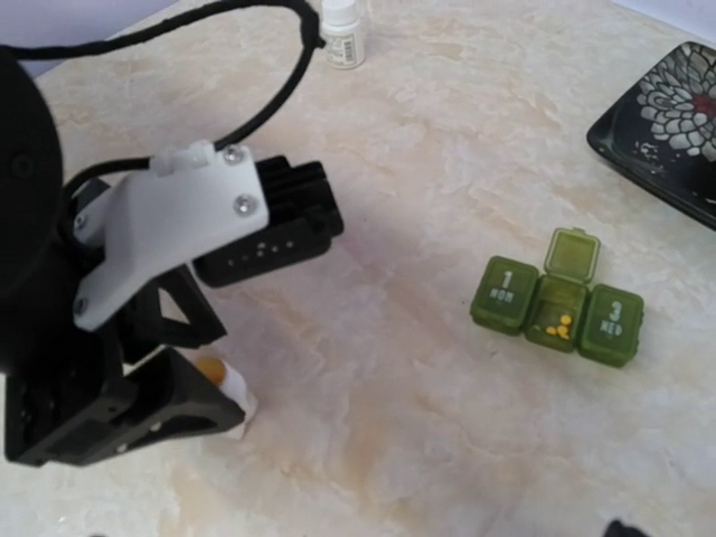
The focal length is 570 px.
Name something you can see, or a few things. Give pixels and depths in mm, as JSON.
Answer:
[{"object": "black square plate", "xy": [660, 123], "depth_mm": 390}, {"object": "containers", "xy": [556, 302], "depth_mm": 303}]

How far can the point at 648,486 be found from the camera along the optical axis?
24.9 cm

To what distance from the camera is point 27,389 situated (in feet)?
0.621

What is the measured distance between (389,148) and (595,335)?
0.210m

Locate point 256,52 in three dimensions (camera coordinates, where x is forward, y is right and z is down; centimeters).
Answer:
(52.7, -9.2, -20.9)

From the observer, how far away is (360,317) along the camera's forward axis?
328 mm

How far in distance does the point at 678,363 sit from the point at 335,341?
0.630ft

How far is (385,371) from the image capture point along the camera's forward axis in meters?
0.305

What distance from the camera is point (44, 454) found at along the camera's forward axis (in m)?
0.183

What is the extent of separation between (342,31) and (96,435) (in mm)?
382

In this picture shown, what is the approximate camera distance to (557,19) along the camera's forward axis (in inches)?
20.21

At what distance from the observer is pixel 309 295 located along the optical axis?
13.46 inches

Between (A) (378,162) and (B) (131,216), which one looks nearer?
(B) (131,216)

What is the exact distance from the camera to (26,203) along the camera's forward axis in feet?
0.349

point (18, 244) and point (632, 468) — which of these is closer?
point (18, 244)

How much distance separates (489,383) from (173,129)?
13.11 inches

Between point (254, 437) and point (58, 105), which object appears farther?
point (58, 105)

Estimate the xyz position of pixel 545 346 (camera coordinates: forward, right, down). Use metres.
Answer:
(0.300, 0.105, 0.042)
